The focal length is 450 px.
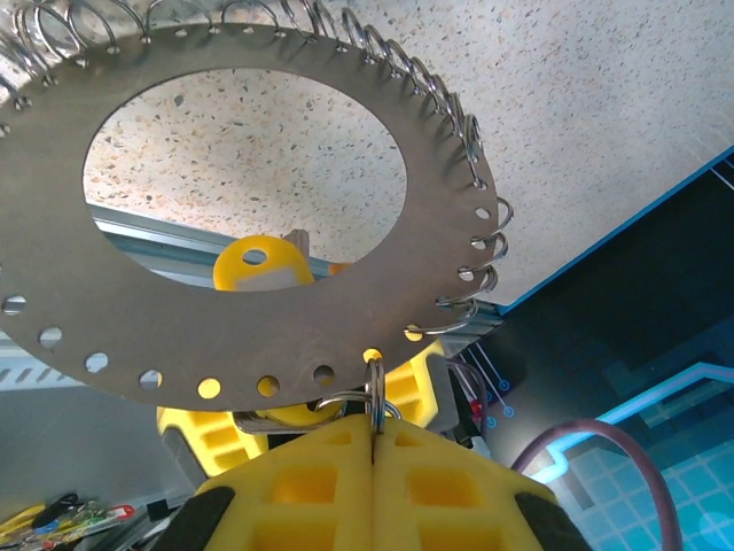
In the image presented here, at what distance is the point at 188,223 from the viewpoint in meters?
0.23

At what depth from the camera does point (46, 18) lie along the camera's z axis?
0.447 ft

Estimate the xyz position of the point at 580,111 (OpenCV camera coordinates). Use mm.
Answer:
(157, -120, 326)

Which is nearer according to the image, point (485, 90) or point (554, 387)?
point (485, 90)

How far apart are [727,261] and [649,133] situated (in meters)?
0.32

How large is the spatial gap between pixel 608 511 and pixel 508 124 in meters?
0.61

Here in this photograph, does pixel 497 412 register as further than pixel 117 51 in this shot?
Yes

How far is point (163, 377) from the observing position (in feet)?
0.34

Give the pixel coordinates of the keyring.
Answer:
(69, 277)

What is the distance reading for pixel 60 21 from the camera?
13.4 centimetres

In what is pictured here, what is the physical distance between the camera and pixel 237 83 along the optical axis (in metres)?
0.18

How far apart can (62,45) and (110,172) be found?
57mm

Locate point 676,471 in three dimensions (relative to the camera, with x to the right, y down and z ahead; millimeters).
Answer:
(420, 267, 600)

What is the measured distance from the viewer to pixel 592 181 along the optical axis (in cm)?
44.3

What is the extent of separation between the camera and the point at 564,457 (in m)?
0.68

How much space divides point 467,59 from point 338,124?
0.249ft

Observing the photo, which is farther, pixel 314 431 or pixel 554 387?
pixel 554 387

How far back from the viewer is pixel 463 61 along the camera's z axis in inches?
9.10

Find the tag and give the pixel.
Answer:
(260, 262)
